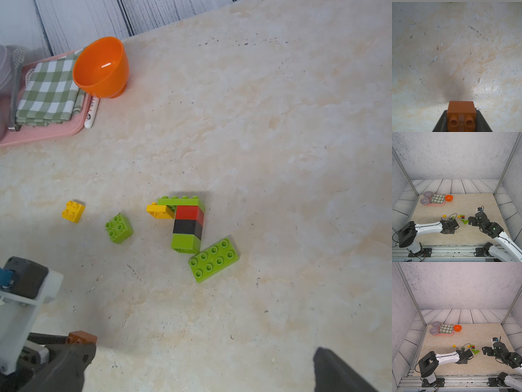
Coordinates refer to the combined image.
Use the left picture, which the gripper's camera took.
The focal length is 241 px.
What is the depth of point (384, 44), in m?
0.349
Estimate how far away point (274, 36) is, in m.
0.412
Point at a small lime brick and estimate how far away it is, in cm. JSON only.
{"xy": [119, 228], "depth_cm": 36.7}
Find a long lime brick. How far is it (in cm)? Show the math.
Location: (213, 260)
Edges: (192, 272), (234, 247)
Apparent size = √((234 - 192)² + (272 - 247)²) = 49 px
Physical size ≈ 6.4 cm
Distance = focal length × physical size / apparent size = 241 × 6.4 / 49 = 31.5 cm
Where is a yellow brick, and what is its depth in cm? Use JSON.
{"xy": [73, 211], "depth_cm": 42.0}
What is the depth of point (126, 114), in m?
0.464
